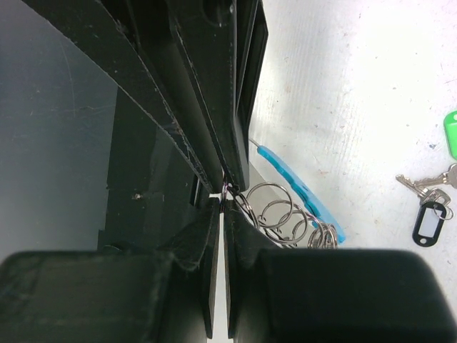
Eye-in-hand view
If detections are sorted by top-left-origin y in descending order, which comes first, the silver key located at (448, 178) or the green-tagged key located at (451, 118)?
the silver key
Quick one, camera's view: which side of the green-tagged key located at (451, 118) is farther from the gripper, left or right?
right
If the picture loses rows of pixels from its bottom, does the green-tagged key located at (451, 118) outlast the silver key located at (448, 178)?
yes
